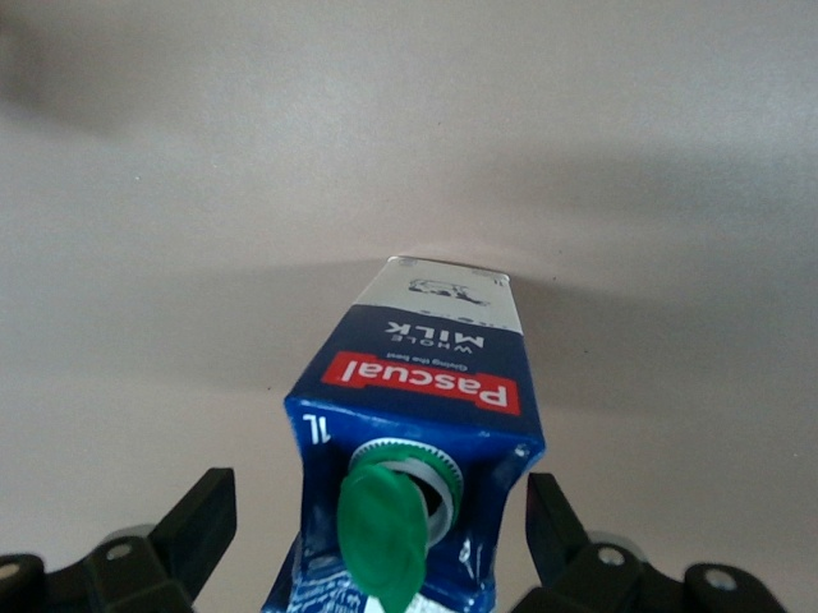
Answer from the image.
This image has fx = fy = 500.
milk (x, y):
[414, 447]
